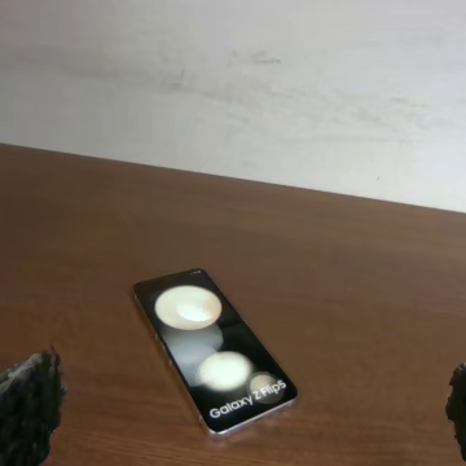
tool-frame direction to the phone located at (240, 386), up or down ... Down.
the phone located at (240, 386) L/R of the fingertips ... Left.
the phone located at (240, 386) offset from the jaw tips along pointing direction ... 15 centimetres.
